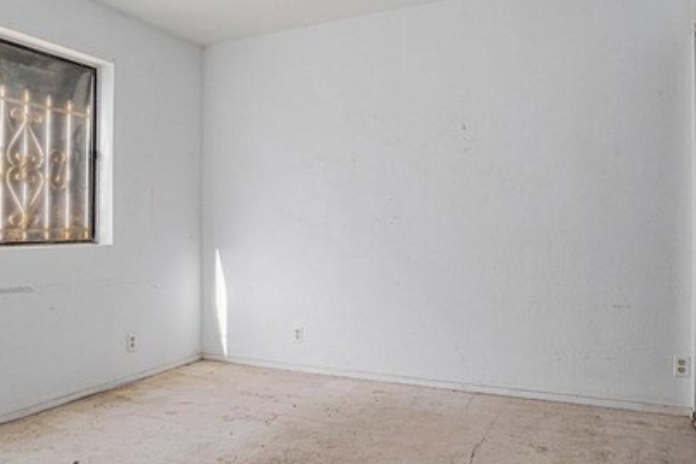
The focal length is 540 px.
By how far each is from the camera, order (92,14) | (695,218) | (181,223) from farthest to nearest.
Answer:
(181,223) > (92,14) > (695,218)

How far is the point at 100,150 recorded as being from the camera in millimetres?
3958

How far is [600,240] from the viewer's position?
3435 millimetres

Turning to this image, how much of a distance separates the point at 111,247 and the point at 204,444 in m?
1.74

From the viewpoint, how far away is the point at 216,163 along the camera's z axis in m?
4.78

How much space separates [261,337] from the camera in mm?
4551

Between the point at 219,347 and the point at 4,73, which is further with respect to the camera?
the point at 219,347

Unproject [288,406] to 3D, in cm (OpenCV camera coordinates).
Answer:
(-39, 114, 351)

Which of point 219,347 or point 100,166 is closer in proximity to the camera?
point 100,166

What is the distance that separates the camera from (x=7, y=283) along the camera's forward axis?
324 centimetres

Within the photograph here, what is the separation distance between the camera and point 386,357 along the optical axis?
13.3 feet

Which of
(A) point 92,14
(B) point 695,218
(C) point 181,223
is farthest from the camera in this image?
(C) point 181,223

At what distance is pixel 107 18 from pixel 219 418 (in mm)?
2910

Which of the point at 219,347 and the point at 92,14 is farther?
the point at 219,347

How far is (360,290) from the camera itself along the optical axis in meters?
4.15

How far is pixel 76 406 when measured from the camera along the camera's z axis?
3.52 meters

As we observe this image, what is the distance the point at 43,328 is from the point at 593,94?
3811 millimetres

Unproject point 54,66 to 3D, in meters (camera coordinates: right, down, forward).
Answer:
(-1.98, -1.11, 3.69)

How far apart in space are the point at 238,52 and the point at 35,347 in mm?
2815

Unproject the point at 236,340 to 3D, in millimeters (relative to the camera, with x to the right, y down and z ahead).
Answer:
(-961, 943, 4653)

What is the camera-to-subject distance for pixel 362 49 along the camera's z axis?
4180 mm

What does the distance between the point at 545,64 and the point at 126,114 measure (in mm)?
3005

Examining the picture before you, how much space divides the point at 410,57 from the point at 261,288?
2.20 m
